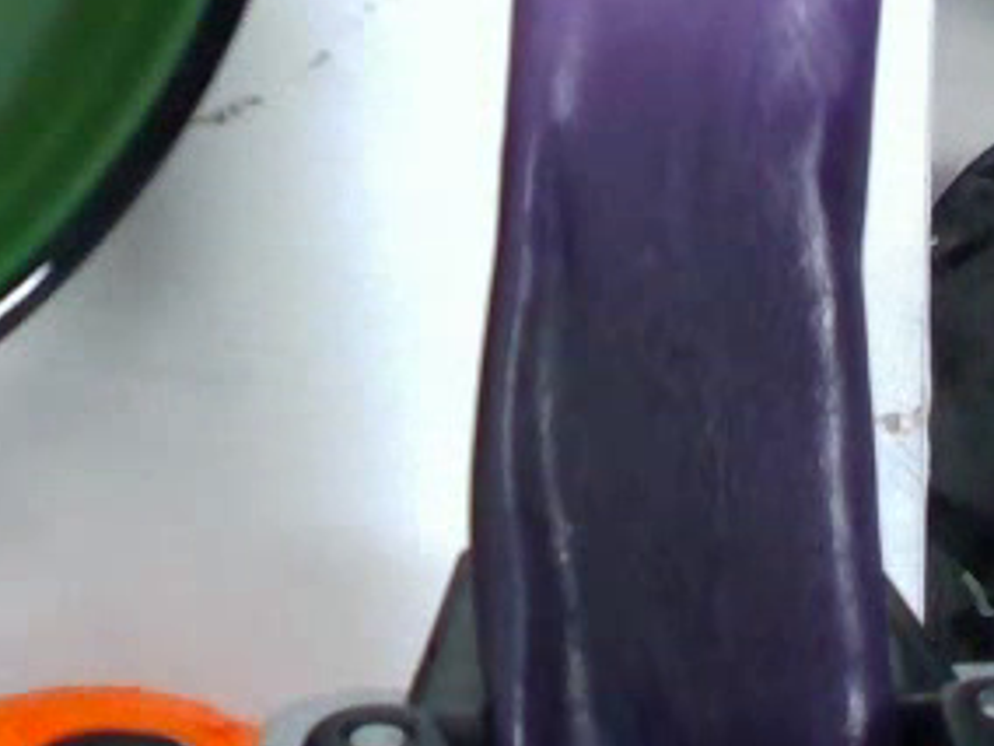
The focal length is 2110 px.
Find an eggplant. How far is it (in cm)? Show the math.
Pixel: (694, 453)
Edge pixels: (496, 281), (860, 273)
Apparent size = sqrt((860 - 496)^2 + (281 - 273)^2) = 364 px
Actual size: about 2.8 cm
Distance from the camera = focal length * actual size / apparent size = 2110 * 2.8 / 364 = 16.2 cm
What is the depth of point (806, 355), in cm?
15.9
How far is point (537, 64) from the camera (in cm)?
16.8
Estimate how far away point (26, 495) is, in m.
0.301
